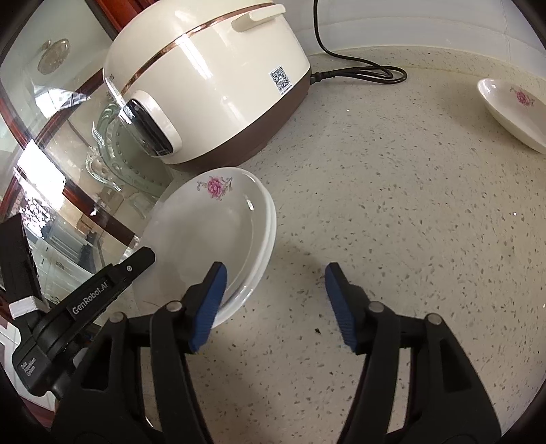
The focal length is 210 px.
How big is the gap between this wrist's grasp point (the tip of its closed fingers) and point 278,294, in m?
0.026

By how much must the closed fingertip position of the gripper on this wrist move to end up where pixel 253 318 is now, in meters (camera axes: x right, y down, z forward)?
(-0.020, 0.039, 0.013)

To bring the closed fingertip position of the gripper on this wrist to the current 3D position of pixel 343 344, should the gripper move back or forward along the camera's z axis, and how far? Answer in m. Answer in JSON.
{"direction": "back", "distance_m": 0.022}

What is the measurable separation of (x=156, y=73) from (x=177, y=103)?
1.44 inches

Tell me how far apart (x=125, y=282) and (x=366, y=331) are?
17.9 centimetres

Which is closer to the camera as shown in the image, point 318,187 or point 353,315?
point 353,315

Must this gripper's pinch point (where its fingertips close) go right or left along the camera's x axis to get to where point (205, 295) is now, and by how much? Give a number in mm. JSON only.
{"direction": "left", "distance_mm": 33}

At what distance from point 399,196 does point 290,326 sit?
0.125 meters

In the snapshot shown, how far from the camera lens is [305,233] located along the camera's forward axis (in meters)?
0.164

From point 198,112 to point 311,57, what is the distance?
0.279 metres

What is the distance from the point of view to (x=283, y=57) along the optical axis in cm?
18.6

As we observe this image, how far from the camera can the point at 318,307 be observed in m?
0.128

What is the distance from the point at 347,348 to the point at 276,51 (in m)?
0.273

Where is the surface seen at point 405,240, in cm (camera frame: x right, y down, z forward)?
(8.8, 1.7, 12.5)

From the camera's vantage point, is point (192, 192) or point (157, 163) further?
point (157, 163)

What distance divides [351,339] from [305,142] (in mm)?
202

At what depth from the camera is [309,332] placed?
0.397ft

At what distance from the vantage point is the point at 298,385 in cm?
10.2

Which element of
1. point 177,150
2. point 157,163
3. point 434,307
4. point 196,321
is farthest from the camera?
point 157,163

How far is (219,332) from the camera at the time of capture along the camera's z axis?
0.472ft

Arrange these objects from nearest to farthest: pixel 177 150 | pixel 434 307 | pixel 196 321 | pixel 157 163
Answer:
pixel 196 321 < pixel 434 307 < pixel 177 150 < pixel 157 163

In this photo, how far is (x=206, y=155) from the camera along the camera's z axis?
0.650 ft

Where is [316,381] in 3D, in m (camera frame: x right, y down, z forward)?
(0.024, 0.104, 0.100)

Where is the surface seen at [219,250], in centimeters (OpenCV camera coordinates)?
(-5.1, 3.0, 17.5)

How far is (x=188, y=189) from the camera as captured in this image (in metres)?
0.201

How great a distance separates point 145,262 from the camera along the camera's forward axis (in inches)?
6.32
